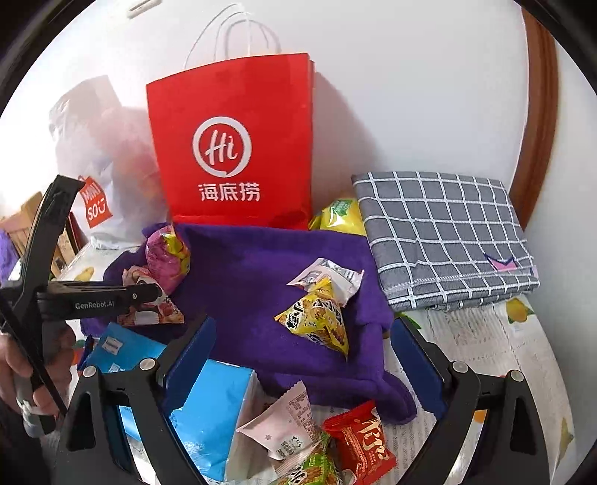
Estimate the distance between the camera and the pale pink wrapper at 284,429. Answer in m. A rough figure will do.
0.11 m

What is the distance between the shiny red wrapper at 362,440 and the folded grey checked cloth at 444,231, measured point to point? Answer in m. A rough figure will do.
0.30 m

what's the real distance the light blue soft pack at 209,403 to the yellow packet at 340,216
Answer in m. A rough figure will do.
0.28 m

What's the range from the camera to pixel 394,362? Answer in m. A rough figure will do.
0.20 m

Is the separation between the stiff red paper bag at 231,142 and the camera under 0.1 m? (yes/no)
No

